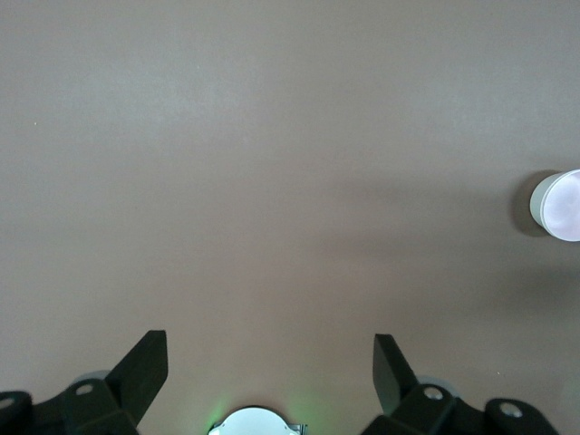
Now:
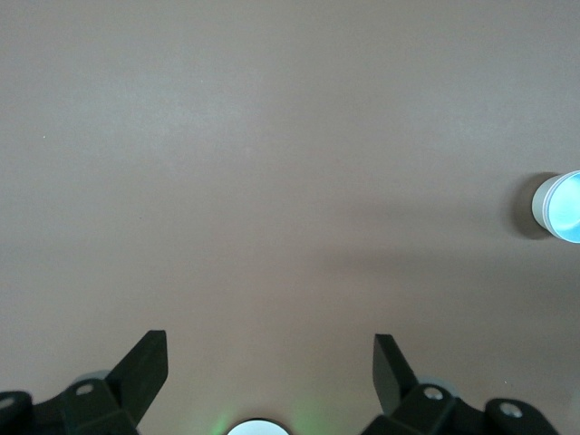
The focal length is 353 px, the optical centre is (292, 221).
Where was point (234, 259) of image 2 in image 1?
[231, 250]
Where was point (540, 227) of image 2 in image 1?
[537, 225]
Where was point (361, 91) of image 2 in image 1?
[363, 80]
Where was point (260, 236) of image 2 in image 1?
[258, 228]
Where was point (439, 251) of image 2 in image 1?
[438, 245]
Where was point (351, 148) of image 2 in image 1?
[351, 139]
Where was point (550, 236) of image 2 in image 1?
[546, 235]
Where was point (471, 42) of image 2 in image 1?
[478, 30]
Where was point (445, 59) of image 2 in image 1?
[451, 48]
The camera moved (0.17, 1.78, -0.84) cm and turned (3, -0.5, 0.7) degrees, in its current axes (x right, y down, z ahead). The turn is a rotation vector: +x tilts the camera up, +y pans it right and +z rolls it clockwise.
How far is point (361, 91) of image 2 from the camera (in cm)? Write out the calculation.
In image 1: (363, 80)
Lens distortion: small
Without the rotation = (363, 80) rotated by (-3, 0.5, -0.7) degrees = (363, 100)
Disparity in y = 100 − 91 = 9 px, too small to triangulate
Estimated depth ≈ 58.6 cm
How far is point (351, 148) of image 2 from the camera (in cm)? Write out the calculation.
In image 1: (351, 139)
Lens distortion: small
Without the rotation = (351, 139) rotated by (-3, 0.5, -0.7) degrees = (353, 157)
Disparity in y = 157 − 148 = 9 px, too small to triangulate
Estimated depth ≈ 60.3 cm
